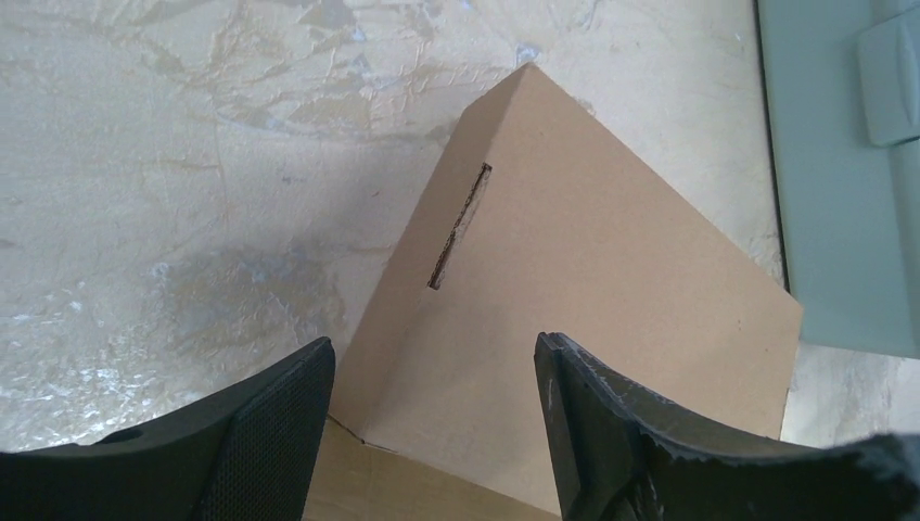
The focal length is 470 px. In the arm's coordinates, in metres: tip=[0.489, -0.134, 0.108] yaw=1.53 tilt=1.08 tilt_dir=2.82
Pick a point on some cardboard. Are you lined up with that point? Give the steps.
Cardboard: pixel (557, 243)
Where the gripper would land if lowered vertically: (408, 340)
Error right in the image: about 0.071 m
Error up in the image: about 0.045 m
Image right, in the arm's axes = (cos(yaw), sin(yaw)) = (cos(1.53), sin(1.53)) = (0.041, 0.999)
Image up, in the arm's axes = (-sin(yaw), cos(yaw)) = (-0.999, 0.041)
Move = error right * image right + error up * image up = 0.071 * (0.041, 0.999) + 0.045 * (-0.999, 0.041) = (-0.042, 0.073) m
New position = tip + move = (0.489, -0.134) + (-0.042, 0.073) = (0.447, -0.061) m
Length of the move = sqrt((-0.042)^2 + 0.073^2) = 0.084 m
Lined up (within 0.02 m)? 0.084 >= 0.02, so no
